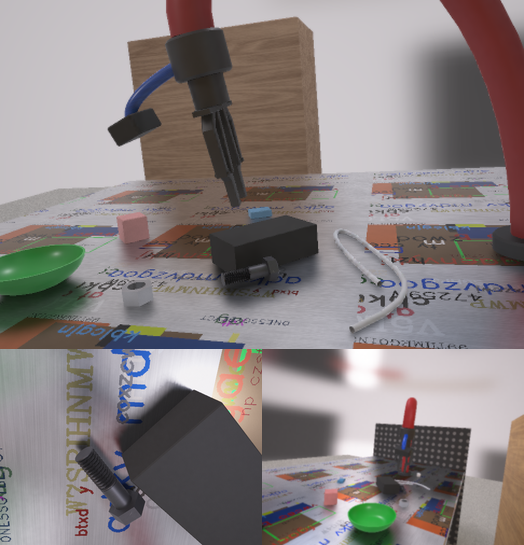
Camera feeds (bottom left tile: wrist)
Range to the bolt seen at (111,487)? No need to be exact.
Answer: Around 19 centimeters.
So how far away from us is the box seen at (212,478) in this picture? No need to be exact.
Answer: Around 17 centimeters.
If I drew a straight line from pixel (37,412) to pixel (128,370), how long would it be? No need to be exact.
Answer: Around 7 centimeters.
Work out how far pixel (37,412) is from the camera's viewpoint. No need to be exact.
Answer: Around 18 centimeters.
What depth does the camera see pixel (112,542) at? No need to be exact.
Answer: Around 24 centimeters.
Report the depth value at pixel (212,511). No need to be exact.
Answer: Around 19 centimeters.
